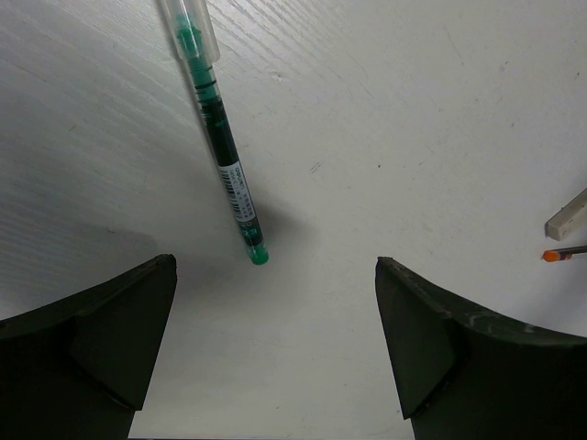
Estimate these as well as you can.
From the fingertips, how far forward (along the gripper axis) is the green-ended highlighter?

0.051 meters

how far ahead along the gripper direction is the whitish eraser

0.110 meters

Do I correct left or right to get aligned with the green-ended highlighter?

left

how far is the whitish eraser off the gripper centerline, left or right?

right 0.238 meters

